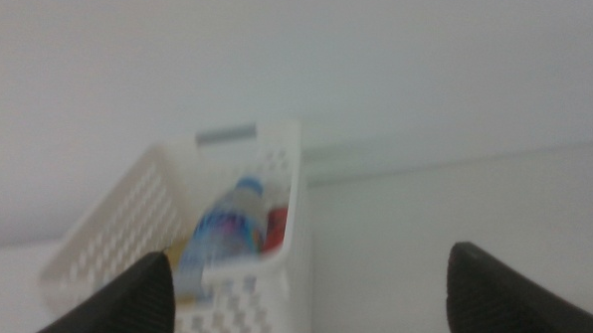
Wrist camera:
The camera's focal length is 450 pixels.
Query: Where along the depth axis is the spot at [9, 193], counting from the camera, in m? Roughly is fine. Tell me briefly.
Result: The camera sees the spot at [9, 193] at a depth of 0.69 meters.
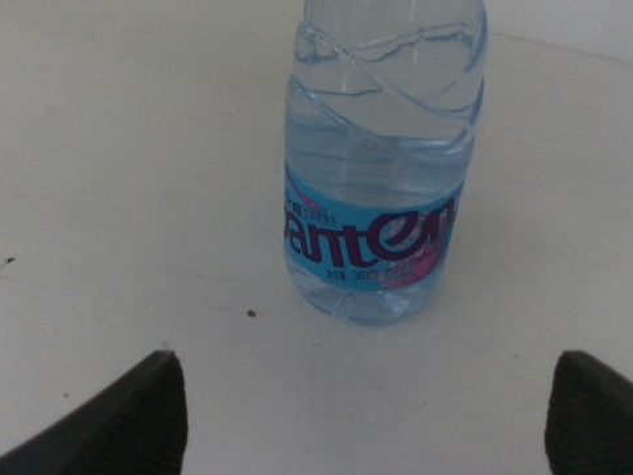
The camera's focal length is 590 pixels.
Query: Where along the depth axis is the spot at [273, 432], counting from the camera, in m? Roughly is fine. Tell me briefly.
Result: The camera sees the spot at [273, 432] at a depth of 0.19 meters.
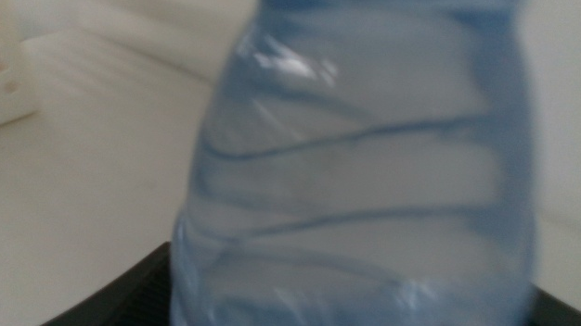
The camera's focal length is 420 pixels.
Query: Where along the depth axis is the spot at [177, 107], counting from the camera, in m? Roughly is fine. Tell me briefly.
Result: The camera sees the spot at [177, 107] at a depth of 0.30 meters.
